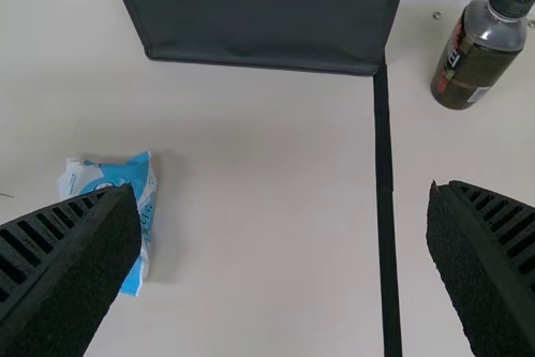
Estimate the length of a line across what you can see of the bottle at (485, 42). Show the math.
Actual span ~ 6.8 cm
Endpoints: (456, 27), (514, 57)
Apparent span = sqrt((514 - 456)**2 + (57 - 27)**2) = 65 px
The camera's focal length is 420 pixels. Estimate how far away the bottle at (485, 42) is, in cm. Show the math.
Depth = focal length * actual span / apparent span = 420 * 6.8 / 65 = 43.9 cm
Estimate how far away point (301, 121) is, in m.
0.507
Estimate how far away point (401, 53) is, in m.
0.565
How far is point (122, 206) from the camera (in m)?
0.105
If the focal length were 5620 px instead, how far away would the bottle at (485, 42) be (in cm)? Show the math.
Depth = focal length * actual span / apparent span = 5620 * 6.8 / 65 = 587.9 cm
